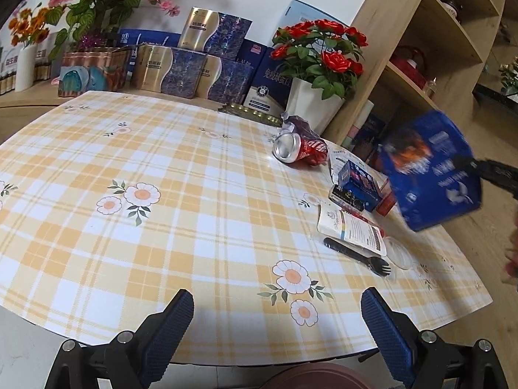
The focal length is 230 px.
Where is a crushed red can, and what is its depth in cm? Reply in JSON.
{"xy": [301, 150], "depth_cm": 37.2}
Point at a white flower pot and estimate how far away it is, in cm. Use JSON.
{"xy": [314, 100], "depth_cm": 57.7}
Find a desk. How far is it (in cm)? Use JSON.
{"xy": [93, 211], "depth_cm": 16.0}
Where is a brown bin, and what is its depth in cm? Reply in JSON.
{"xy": [351, 388], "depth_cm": 31.0}
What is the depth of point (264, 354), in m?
0.14
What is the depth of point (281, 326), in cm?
16.6
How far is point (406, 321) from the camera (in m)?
0.08
